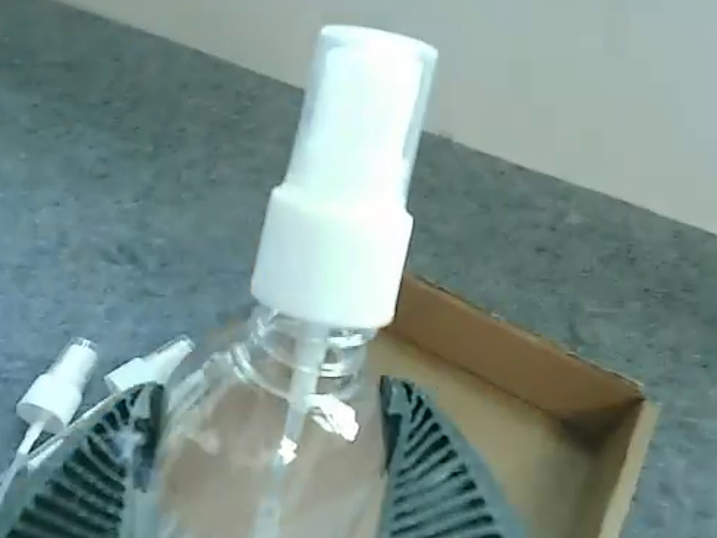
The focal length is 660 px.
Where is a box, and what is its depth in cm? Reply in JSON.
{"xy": [575, 419], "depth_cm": 29.4}
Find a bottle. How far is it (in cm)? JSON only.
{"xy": [269, 474], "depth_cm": 10.7}
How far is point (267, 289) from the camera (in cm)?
10.3
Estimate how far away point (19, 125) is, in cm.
44.7
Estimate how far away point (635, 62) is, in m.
0.360
